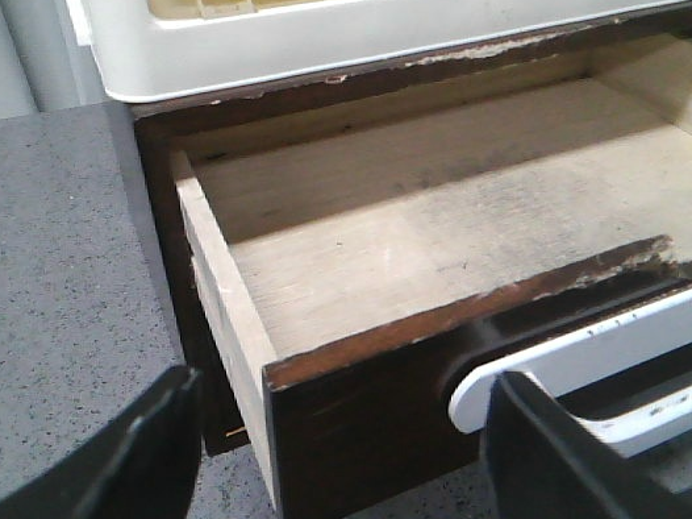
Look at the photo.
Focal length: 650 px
How far forward of the tool tip is the white handle @ (579, 357), along the tool axis? Roughly is fine. Spell it out. Answer: eighty-one millimetres
Does the drawer @ (387, 241) appear on the left or right relative to the tool tip? Answer: right
Does the end effector need a leftward or rightward shift to align with the white handle @ (579, 357)? Answer: right
How far does the hand need to go straight ahead to be even with the drawer @ (387, 241)? Roughly is fine. Spell it out. Answer: one hundred ninety-three millimetres
